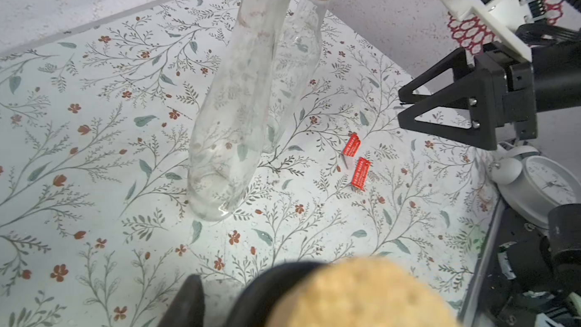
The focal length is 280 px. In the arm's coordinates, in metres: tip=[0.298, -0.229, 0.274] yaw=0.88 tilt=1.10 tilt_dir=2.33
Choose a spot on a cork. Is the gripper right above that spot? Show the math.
Cork: pixel (356, 320)
Spot straight below the gripper: (260, 287)
Gap right in the picture ≈ 0.009 m
Gap up in the picture ≈ -0.011 m
Picture right, in the arm's axes = (cos(yaw), sin(yaw)) = (cos(0.88), sin(0.88)) = (0.637, 0.771)
Picture up, in the arm's axes = (-sin(yaw), cos(yaw)) = (-0.771, 0.637)
Move = gap right × picture right + gap up × picture up = 0.009 × (0.637, 0.771) + (-0.011) × (-0.771, 0.637) = (0.014, 0.000) m
New position = tip + move = (0.298, -0.229) + (0.014, 0.000) = (0.312, -0.229) m
Distance to move = √(0.014² + 0.000²) = 0.014 m
Lined up (within 0.02 m)? 0.014 < 0.02, so yes
